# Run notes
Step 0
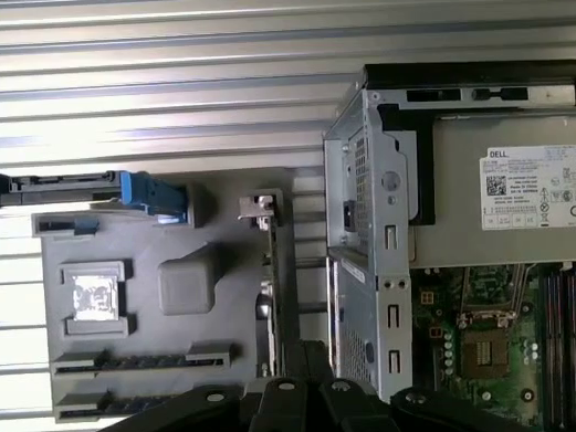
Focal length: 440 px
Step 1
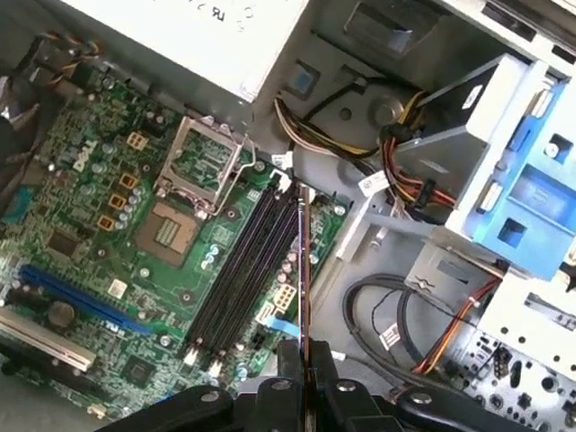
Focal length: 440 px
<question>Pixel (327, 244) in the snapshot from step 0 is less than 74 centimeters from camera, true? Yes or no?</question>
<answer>yes</answer>
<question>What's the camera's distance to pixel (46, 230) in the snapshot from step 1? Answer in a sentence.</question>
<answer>In camera coordinates, pixel (46, 230) in the snapshot from step 1 has a depth of 33.1 centimeters.</answer>
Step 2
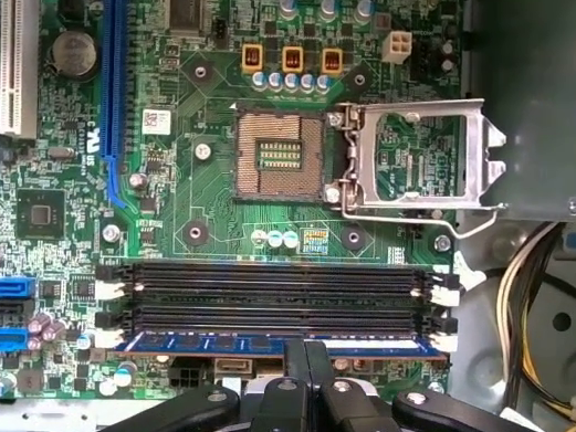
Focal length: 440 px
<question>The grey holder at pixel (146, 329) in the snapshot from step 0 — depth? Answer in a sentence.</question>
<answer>The camera's distance to the grey holder at pixel (146, 329) in the snapshot from step 0 comes out to 36.8 centimeters.</answer>
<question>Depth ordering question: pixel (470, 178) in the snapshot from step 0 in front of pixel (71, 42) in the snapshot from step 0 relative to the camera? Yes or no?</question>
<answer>yes</answer>
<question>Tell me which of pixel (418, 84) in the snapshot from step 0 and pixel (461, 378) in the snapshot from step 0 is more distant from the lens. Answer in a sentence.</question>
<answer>Of the two, pixel (418, 84) in the snapshot from step 0 and pixel (461, 378) in the snapshot from step 0, the farther is pixel (461, 378) in the snapshot from step 0.</answer>
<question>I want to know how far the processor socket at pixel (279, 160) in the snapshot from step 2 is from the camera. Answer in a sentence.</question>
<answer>The processor socket at pixel (279, 160) in the snapshot from step 2 sits 20.5 centimeters from the camera.</answer>
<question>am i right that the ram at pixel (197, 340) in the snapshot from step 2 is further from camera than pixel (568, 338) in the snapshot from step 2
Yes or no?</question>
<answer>no</answer>
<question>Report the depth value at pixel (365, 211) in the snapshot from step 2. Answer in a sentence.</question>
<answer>Along the camera's viewing axis, pixel (365, 211) in the snapshot from step 2 is 20.9 centimeters out.</answer>
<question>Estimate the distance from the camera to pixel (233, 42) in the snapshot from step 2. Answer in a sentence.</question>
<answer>From the lens, pixel (233, 42) in the snapshot from step 2 is about 20.3 centimeters away.</answer>
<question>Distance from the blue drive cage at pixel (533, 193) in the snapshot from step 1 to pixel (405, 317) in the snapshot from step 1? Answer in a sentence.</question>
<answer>In the real scene, pixel (405, 317) in the snapshot from step 1 and the blue drive cage at pixel (533, 193) in the snapshot from step 1 are separated by 16.1 centimeters, point to point.</answer>
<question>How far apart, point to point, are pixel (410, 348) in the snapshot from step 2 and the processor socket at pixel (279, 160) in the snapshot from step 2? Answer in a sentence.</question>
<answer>The real-world distance between pixel (410, 348) in the snapshot from step 2 and the processor socket at pixel (279, 160) in the snapshot from step 2 is approximately 10.2 centimeters.</answer>
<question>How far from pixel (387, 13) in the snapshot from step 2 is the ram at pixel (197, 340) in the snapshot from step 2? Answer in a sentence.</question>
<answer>From the ram at pixel (197, 340) in the snapshot from step 2 to pixel (387, 13) in the snapshot from step 2 it is 17.2 centimeters.</answer>
